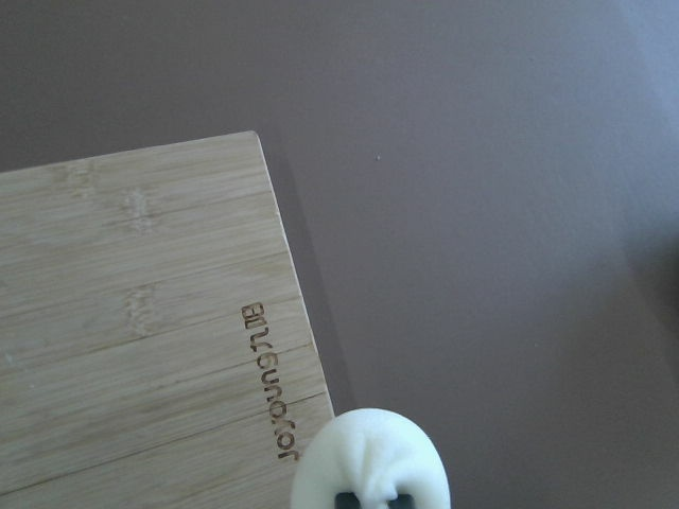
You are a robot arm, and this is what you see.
Would you say point (369, 187) sits under 0.1 meters away from the camera? Yes or no?
=> no
Would you say point (587, 102) sits under 0.6 meters away from the camera? Yes or no?
=> yes
Would you say point (245, 380) sits under 0.3 meters away from the camera? Yes or no?
=> yes
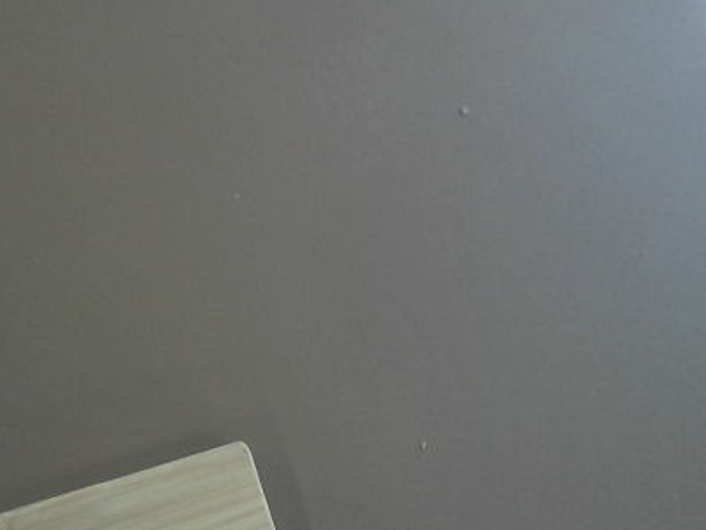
Would you say point (269, 27) sits under 0.6 meters away from the camera? Yes or no?
=> yes
Would you say point (201, 159) sits under 0.2 meters away from the camera? Yes or no?
=> no
Would you say point (516, 56) sits under 0.17 meters away from the camera? Yes or no?
=> no
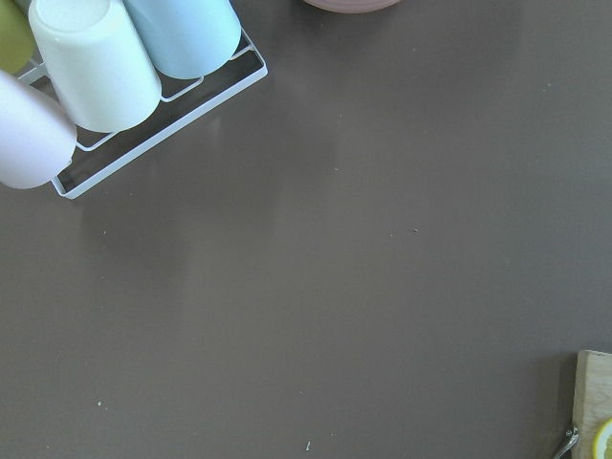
Would you say point (184, 197) sits under 0.73 meters away from the camera? Yes or no?
=> yes
Would you say point (334, 227) sits under 0.3 meters away from the camera? Yes or no?
=> no
Would you say point (74, 57) sits under 0.12 meters away from the camera? Yes or no?
=> no
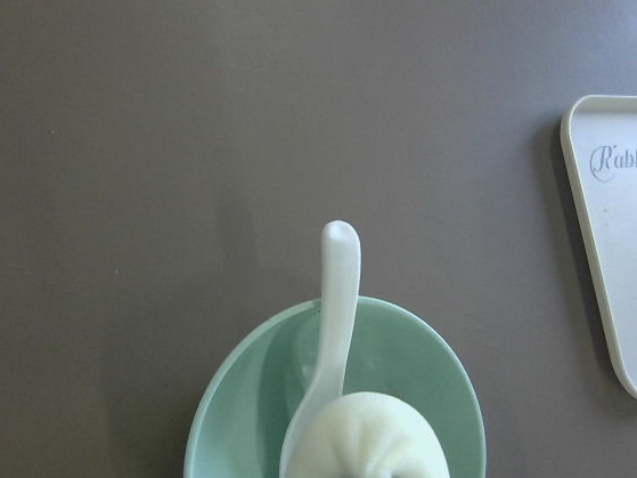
Would you say point (515, 164) sits under 0.6 meters away from the camera? Yes or no?
=> yes
Would you say point (584, 254) sits under 0.2 meters away from the camera? Yes or no?
=> no
Would you say point (192, 235) sits under 0.12 meters away from the camera? Yes or no?
=> no
